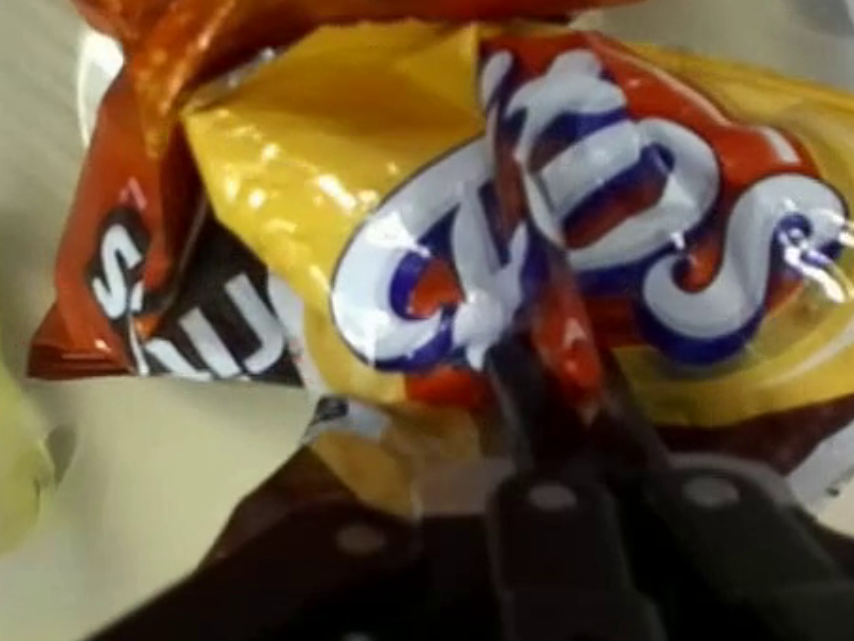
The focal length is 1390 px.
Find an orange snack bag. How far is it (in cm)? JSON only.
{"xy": [747, 229], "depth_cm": 15.0}
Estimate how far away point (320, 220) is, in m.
0.16
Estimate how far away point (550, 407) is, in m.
0.15
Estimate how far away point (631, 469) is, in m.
0.14
